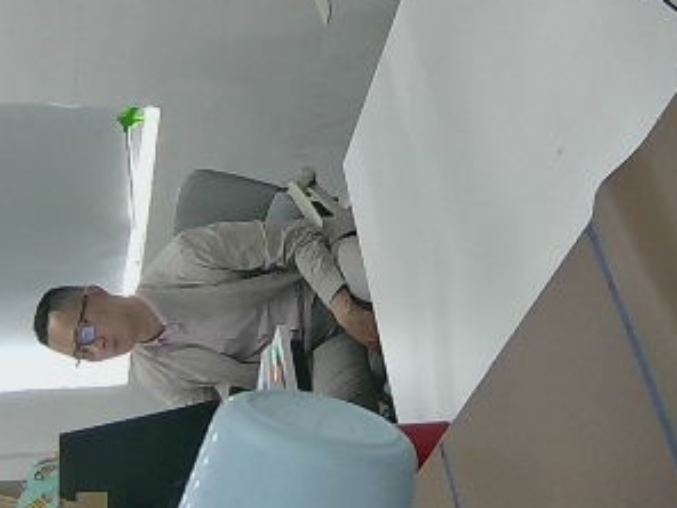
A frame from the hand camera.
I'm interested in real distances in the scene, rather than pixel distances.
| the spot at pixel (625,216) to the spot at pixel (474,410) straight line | 0.35 metres |
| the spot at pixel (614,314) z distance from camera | 0.80 metres |
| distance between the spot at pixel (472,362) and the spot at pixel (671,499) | 0.58 metres |
